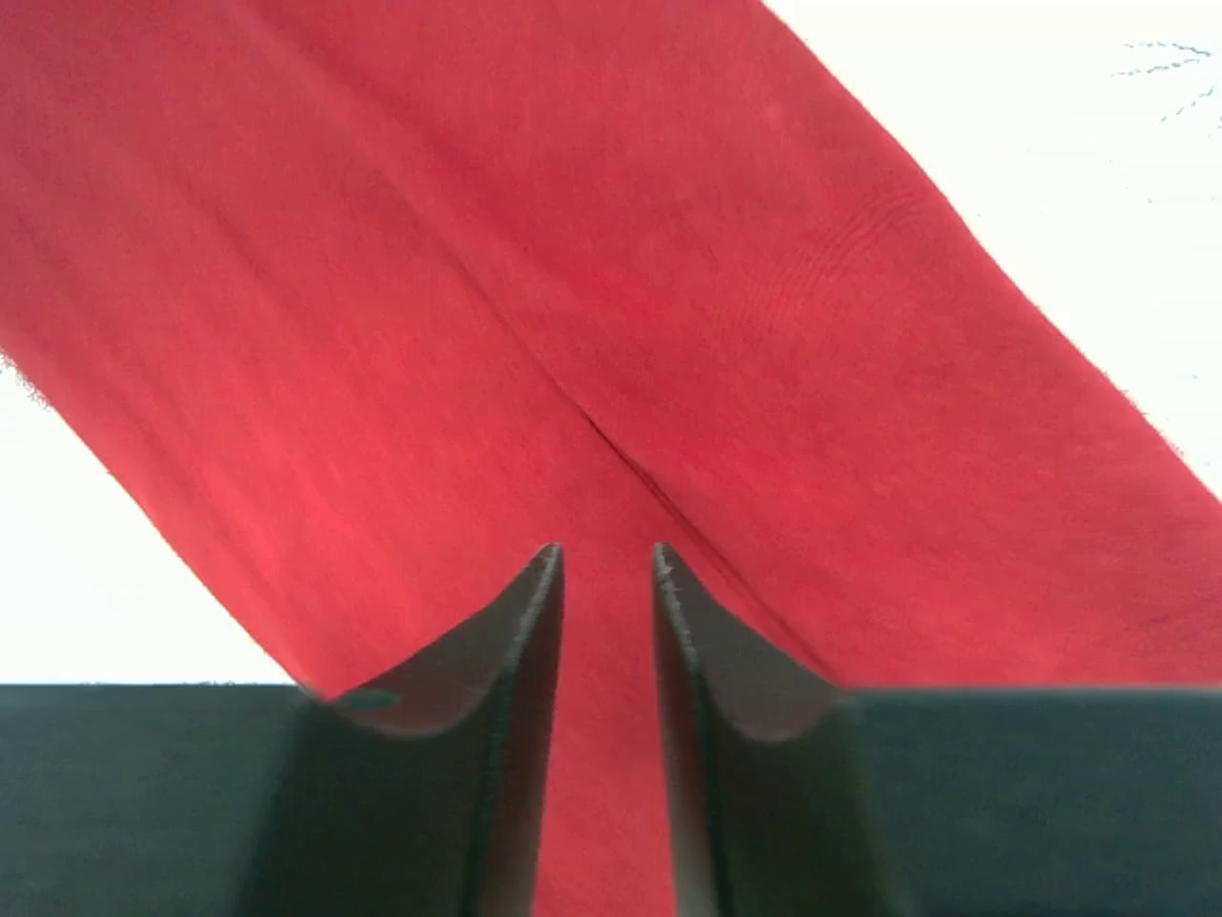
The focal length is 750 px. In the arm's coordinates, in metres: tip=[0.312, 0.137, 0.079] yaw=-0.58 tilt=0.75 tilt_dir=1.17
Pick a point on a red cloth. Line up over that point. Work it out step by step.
Red cloth: pixel (409, 295)
Spot straight below the gripper: (647, 502)
Offset right in the image ≈ -0.071 m
Offset up in the image ≈ 0.060 m
Image right, in the arm's axes = (cos(yaw), sin(yaw)) = (cos(-0.58), sin(-0.58)) = (0.836, -0.548)
Image up, in the arm's axes = (-sin(yaw), cos(yaw)) = (0.548, 0.836)
Move = offset right · image right + offset up · image up = -0.071 · (0.836, -0.548) + 0.060 · (0.548, 0.836) = (-0.026, 0.089) m
Goal = tip + move = (0.312, 0.137) + (-0.026, 0.089) = (0.286, 0.226) m
Length of the move = √((-0.026)² + 0.089²) = 0.093 m
Lined up before the move (within 0.02 m)? 0.093 ≥ 0.02, so no
